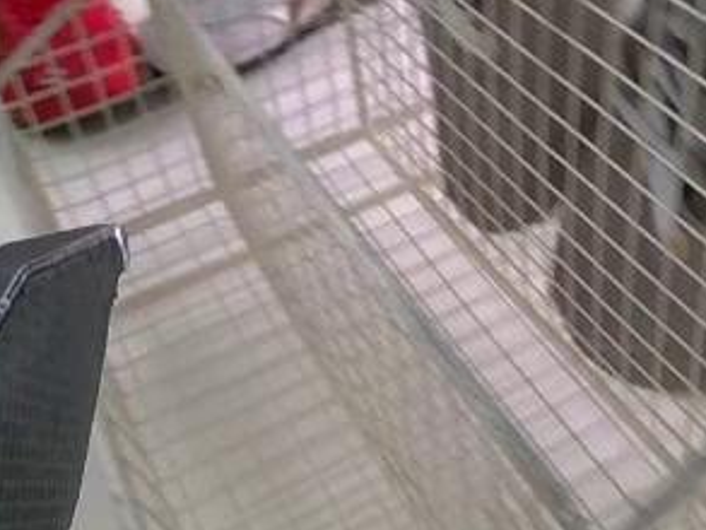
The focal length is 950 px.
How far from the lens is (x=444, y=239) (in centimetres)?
39.2

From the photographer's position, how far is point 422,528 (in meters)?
0.304

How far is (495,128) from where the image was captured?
0.962ft

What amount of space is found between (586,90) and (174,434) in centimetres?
19.8

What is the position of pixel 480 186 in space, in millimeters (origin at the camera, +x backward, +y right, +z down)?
(-326, 44, -28)

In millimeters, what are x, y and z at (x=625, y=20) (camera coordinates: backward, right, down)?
(-205, 60, -55)

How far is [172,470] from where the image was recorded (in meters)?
0.336

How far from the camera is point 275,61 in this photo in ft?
1.638

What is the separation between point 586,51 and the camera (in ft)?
0.711

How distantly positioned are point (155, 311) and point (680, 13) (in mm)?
263

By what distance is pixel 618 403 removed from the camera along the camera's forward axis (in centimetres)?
32.2

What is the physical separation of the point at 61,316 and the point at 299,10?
423 millimetres

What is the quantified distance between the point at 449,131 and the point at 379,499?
0.128 meters

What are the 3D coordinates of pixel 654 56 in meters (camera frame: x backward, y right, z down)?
(-0.202, 0.065, -0.046)

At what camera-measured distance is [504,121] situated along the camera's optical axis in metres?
0.285

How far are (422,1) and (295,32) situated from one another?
20.5 cm

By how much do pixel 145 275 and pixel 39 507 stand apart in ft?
1.088

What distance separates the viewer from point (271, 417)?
34.6 cm
